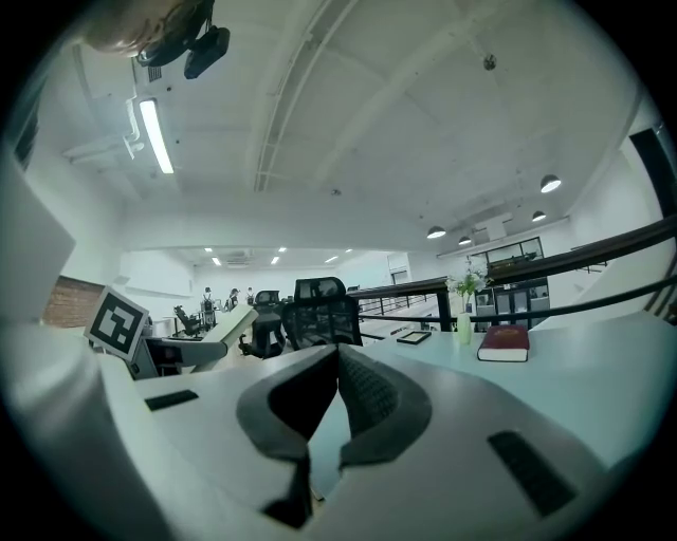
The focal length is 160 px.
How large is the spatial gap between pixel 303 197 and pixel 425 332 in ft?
11.44

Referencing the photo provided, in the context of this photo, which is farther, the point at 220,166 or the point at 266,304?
the point at 220,166

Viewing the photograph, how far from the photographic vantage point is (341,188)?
3497 millimetres

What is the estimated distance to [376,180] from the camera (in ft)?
10.84

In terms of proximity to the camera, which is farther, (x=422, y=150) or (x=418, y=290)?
(x=422, y=150)

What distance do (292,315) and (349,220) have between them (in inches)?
133.65

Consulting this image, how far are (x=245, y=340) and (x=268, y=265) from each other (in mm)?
3937

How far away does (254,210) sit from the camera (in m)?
2.84

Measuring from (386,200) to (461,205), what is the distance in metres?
2.64

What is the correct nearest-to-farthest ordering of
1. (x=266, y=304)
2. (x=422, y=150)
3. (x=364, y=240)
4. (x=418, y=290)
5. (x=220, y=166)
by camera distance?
(x=418, y=290), (x=266, y=304), (x=220, y=166), (x=422, y=150), (x=364, y=240)

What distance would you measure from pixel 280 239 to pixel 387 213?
313.2 centimetres

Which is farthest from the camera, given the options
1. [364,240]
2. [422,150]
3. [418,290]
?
[364,240]

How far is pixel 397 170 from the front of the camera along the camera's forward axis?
119.08 inches

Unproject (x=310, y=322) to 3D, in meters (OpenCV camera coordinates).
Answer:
(-0.170, 0.316, 0.886)

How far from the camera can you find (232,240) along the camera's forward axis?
2582mm

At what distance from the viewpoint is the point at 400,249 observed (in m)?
4.71

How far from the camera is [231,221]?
2.61 meters

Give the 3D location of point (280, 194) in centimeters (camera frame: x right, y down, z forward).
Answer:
(-125.8, -156.8, 311.2)

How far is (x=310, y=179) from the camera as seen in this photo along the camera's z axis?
120.58 inches

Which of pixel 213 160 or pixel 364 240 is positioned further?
pixel 364 240

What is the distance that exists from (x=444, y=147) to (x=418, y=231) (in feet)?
10.23

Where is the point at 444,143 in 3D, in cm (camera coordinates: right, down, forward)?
(199.8, -238.7, 223.7)

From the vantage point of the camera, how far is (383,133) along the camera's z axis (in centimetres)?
216.1
